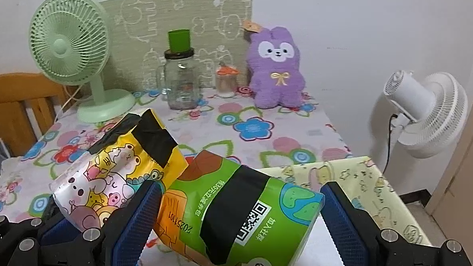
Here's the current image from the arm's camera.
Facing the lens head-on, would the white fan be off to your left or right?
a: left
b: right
a
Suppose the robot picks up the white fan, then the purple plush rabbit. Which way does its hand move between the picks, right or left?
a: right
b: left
b
